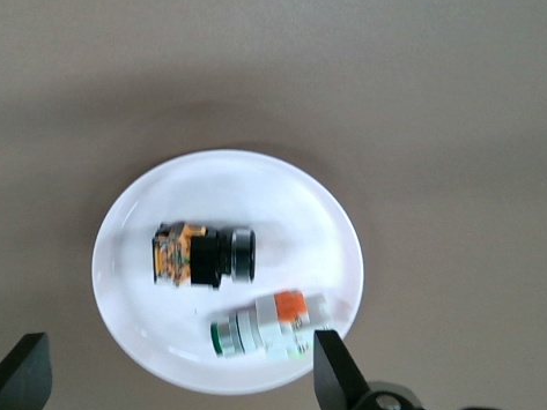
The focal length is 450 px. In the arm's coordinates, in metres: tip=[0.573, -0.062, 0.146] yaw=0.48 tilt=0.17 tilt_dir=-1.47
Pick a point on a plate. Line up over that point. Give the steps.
Plate: pixel (219, 196)
Spot straight below the gripper: (206, 204)
Offset right in the image ≈ 0.009 m
Offset up in the image ≈ 0.006 m
Image right, in the arm's axes = (cos(yaw), sin(yaw)) = (cos(0.48), sin(0.48)) = (0.887, 0.462)
Image up, in the arm's axes = (-sin(yaw), cos(yaw)) = (-0.462, 0.887)
Move = offset right * image right + offset up * image up = 0.009 * (0.887, 0.462) + 0.006 * (-0.462, 0.887) = (0.005, 0.009) m
Goal = tip + move = (0.573, -0.062) + (0.005, 0.009) = (0.578, -0.053) m
Distance to move = sqrt(0.005^2 + 0.009^2) = 0.010 m
Lined up to begin with (within 0.02 m)? 0.010 < 0.02, so yes
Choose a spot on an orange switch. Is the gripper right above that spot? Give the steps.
Orange switch: pixel (204, 254)
Spot straight below the gripper: (206, 204)
Offset right in the image ≈ 0.000 m
Offset up in the image ≈ -0.025 m
Image right, in the arm's axes = (cos(yaw), sin(yaw)) = (cos(0.48), sin(0.48)) = (0.887, 0.462)
Image up, in the arm's axes = (-sin(yaw), cos(yaw)) = (-0.462, 0.887)
Move = offset right * image right + offset up * image up = 0.000 * (0.887, 0.462) + (-0.025) * (-0.462, 0.887) = (0.012, -0.022) m
Goal = tip + move = (0.573, -0.062) + (0.012, -0.022) = (0.585, -0.084) m
Distance to move = sqrt(0.012^2 + (-0.022)^2) = 0.025 m
Lined up (within 0.02 m)? 0.025 >= 0.02, so no
